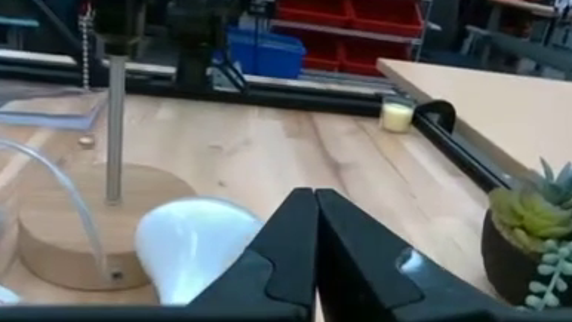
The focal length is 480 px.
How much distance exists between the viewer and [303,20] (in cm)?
339.3

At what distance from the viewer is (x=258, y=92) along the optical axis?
2.518 ft

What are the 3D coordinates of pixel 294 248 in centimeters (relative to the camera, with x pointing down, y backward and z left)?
(1.3, -7.6, -0.1)

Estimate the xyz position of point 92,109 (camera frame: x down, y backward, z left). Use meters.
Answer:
(-0.068, -0.617, 0.254)

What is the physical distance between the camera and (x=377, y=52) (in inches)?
140.71

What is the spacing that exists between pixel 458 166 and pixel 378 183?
0.473 ft

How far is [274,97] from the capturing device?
0.75 m

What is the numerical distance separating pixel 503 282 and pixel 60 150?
1.477 feet

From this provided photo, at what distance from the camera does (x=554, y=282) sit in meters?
0.35

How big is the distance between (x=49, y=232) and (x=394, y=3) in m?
3.48

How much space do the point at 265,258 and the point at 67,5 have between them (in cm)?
257.0

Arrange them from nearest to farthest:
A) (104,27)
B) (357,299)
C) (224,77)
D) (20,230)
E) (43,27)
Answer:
(357,299) < (104,27) < (20,230) < (43,27) < (224,77)

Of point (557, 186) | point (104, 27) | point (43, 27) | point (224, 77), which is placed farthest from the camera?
point (224, 77)

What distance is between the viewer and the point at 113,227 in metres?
0.36

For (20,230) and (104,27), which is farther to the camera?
(20,230)

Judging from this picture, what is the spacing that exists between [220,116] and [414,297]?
637 mm

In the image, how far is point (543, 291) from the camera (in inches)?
13.93

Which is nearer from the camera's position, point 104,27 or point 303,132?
point 104,27

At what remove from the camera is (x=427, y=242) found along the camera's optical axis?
1.547ft

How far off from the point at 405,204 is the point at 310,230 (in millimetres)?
470

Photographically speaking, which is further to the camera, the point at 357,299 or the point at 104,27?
the point at 104,27

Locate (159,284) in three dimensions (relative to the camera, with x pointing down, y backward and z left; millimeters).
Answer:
(75, -298, 78)

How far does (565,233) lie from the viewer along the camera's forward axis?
365 millimetres
